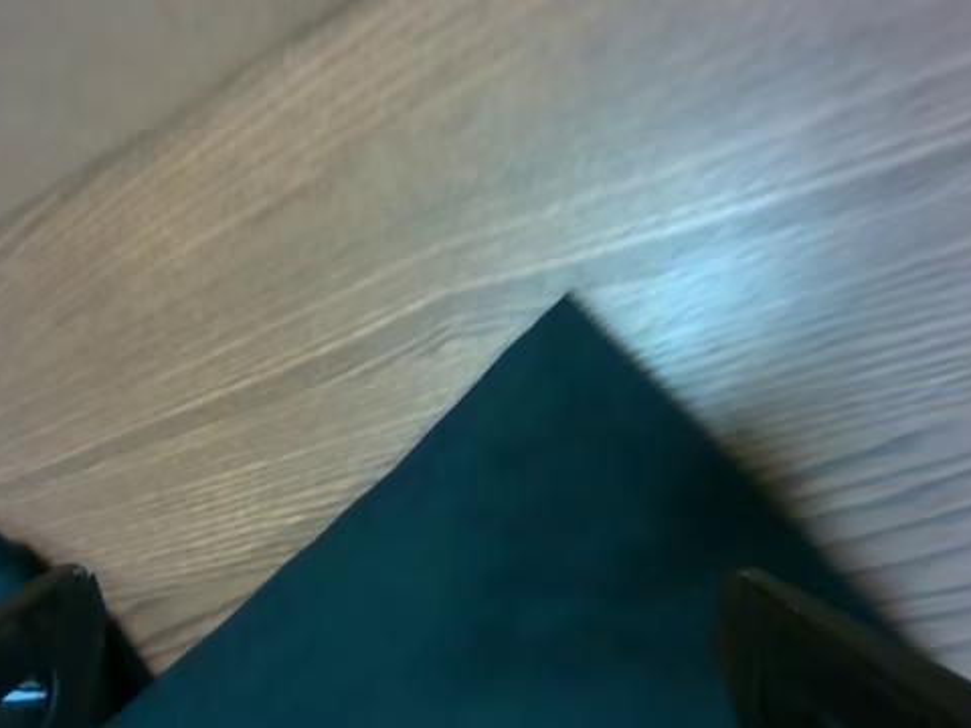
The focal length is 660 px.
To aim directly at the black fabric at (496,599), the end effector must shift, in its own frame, down.
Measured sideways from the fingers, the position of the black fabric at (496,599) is 0.037 m to the right.
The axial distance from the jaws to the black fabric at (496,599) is 0.140 m.
